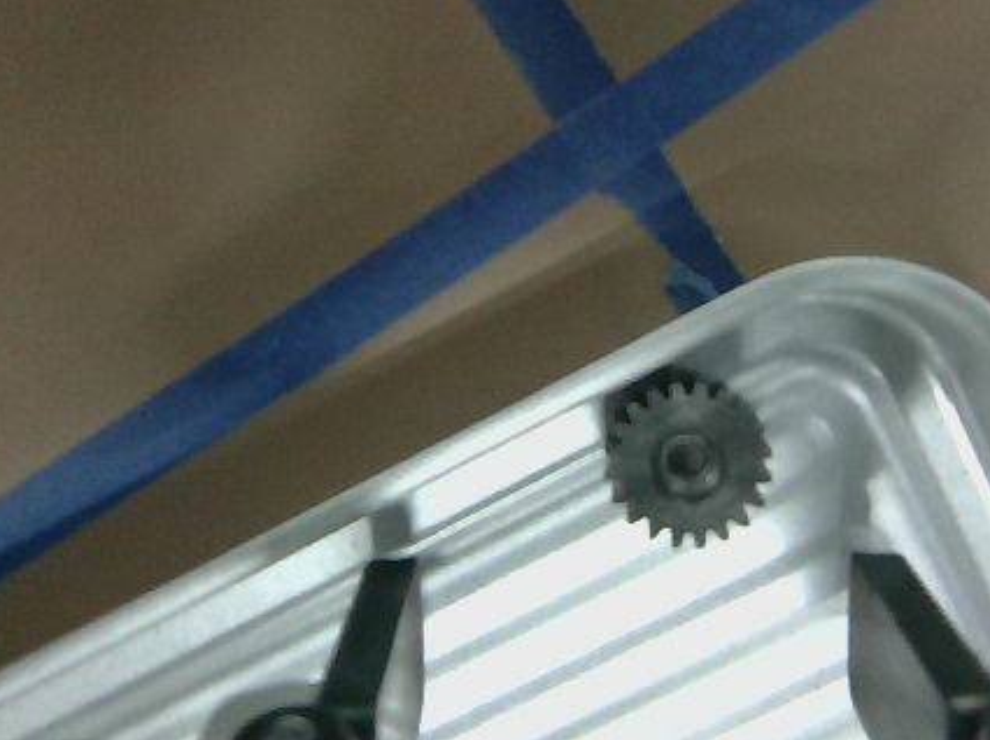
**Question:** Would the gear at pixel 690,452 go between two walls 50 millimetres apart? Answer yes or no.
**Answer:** yes

